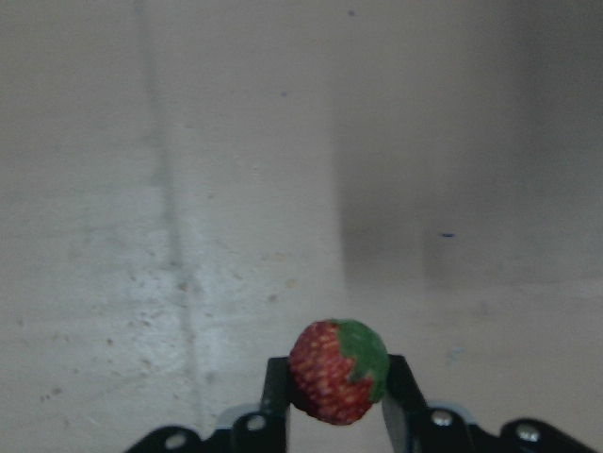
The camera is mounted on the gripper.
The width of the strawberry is 1.2 inches.
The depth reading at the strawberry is 5.4 inches.
